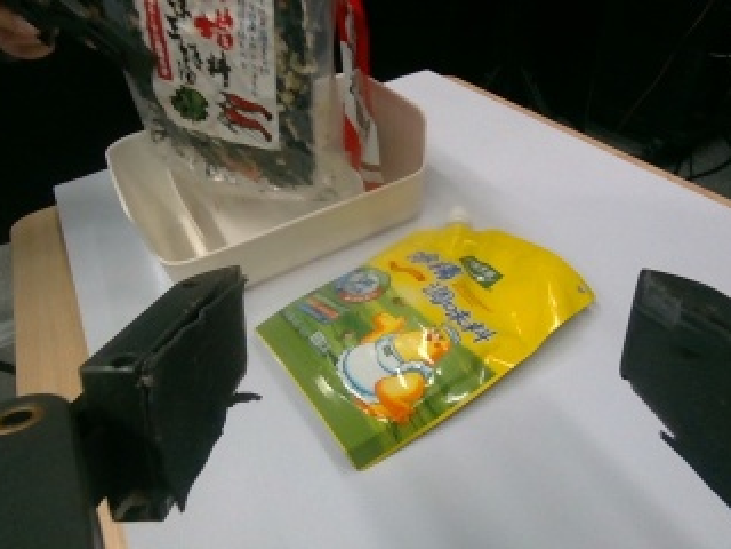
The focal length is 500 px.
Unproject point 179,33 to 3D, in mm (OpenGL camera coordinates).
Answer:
(-119, 155, -322)

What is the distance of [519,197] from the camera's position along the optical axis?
446 mm

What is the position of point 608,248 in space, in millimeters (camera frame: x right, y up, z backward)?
(192, 21, -382)

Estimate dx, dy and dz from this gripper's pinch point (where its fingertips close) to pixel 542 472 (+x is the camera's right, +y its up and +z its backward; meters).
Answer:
(0.081, -0.099, -0.148)

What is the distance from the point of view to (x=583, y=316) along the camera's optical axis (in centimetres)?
33.5

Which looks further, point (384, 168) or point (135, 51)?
point (384, 168)

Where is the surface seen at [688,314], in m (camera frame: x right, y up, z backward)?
(0.050, -0.006, -0.074)

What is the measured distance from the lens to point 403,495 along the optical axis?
0.855ft

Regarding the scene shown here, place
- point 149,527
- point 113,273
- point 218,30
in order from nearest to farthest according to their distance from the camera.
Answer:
point 149,527, point 218,30, point 113,273

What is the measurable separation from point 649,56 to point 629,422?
1377mm

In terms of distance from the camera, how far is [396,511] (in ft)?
0.835

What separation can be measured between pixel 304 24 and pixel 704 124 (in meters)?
1.690

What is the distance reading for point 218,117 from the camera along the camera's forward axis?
13.84 inches

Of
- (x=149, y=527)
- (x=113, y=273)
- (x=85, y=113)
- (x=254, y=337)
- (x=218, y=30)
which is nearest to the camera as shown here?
(x=149, y=527)

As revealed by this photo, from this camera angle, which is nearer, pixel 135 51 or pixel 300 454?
pixel 300 454

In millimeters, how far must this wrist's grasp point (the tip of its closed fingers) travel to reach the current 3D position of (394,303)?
224

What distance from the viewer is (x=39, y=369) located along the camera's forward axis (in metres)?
0.384

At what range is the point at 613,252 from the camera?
0.379m

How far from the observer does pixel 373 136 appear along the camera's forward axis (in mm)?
366

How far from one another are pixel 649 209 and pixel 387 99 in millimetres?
246

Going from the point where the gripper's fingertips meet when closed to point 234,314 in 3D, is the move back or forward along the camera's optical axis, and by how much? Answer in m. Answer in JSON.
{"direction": "back", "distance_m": 0.023}

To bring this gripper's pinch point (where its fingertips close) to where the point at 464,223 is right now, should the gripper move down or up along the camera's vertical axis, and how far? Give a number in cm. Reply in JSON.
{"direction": "up", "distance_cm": 4.9}

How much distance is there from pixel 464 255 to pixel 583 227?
0.368ft

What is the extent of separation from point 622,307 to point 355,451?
0.208 metres

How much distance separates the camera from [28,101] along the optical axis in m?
1.168

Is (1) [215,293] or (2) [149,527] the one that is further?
(2) [149,527]

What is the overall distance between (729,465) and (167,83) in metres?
0.374
